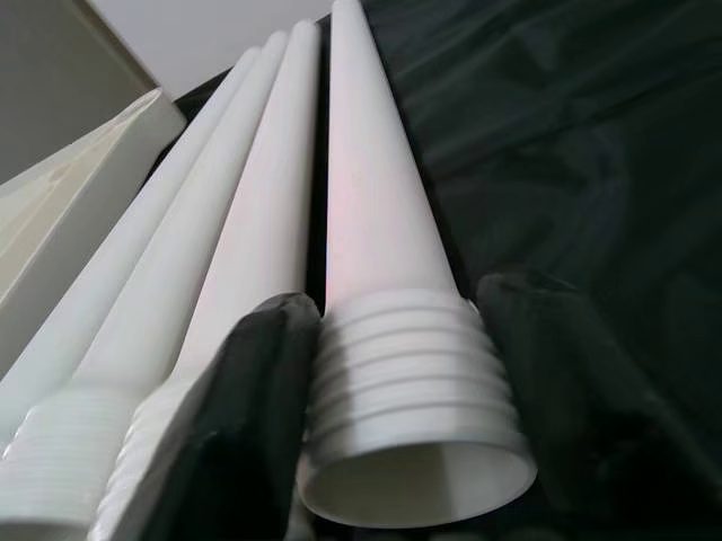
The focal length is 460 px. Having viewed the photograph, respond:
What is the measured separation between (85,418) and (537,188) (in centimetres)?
16.6

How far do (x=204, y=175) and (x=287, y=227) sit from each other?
0.258 ft

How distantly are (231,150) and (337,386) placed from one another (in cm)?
18.1

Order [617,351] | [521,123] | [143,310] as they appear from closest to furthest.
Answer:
1. [617,351]
2. [143,310]
3. [521,123]

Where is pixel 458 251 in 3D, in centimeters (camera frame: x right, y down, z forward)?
(3.7, -0.5, 16.9)

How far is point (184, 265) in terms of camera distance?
0.17m

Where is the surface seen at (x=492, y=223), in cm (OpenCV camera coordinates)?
(5.0, -1.6, 17.3)

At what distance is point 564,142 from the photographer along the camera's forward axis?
7.58 inches

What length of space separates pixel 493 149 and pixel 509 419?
0.521 ft

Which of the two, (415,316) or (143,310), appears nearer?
(415,316)

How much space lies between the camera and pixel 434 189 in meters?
0.20

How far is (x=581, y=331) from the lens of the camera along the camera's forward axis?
0.07 meters

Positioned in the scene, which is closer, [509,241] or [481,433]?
[481,433]

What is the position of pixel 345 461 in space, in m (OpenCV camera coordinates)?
(-0.003, 0.038, 0.089)

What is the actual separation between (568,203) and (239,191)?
0.13 metres

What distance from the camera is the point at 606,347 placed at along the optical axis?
0.06 m

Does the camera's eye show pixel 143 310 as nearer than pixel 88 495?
No

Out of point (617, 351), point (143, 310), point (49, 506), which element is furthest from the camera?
point (143, 310)

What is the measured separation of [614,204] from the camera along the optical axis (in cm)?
15.7

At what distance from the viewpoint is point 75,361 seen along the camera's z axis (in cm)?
13.3

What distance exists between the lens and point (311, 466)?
7.7 cm

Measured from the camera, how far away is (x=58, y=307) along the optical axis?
16.6cm
